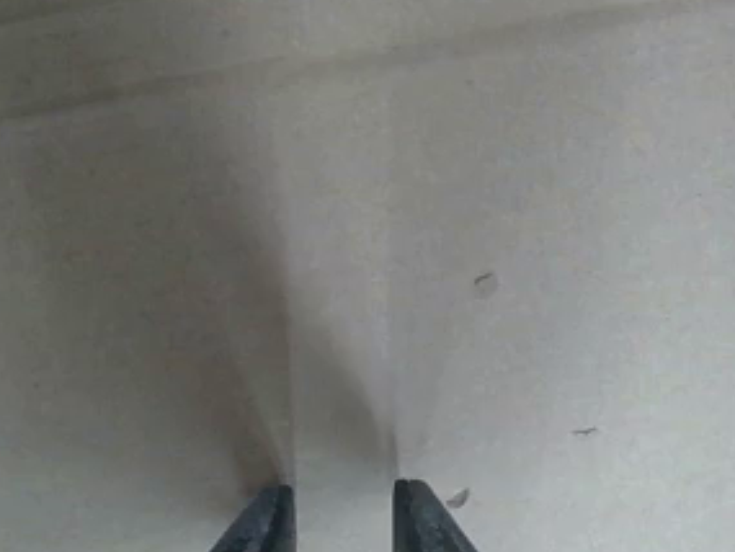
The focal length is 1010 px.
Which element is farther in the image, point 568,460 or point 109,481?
point 568,460

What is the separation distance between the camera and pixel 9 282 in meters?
0.117

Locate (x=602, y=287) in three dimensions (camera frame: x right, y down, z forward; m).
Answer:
(0.033, 0.002, 0.145)

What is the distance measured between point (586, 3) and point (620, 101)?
0.046ft

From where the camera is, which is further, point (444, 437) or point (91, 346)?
point (444, 437)

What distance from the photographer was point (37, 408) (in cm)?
12.6

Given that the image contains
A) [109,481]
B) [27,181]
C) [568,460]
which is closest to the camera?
[27,181]

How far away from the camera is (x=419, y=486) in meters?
0.136

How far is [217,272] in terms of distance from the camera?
0.124 metres

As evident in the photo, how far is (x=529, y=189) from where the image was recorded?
0.133 metres

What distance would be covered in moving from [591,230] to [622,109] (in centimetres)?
1.7

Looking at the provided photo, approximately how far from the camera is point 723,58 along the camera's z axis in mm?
133

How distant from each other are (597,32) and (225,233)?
5.1 centimetres

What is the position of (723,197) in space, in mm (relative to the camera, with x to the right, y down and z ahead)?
(50, -11, 144)

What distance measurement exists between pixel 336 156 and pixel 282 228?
0.011 m

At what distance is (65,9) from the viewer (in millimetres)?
105

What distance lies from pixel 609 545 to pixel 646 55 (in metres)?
0.087

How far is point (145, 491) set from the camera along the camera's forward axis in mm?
137

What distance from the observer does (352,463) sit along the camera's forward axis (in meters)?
0.145

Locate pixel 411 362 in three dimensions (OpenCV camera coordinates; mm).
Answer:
(6, 12, 140)

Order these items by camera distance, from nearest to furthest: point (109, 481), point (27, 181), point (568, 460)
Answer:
point (27, 181)
point (109, 481)
point (568, 460)

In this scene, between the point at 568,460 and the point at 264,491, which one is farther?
the point at 568,460
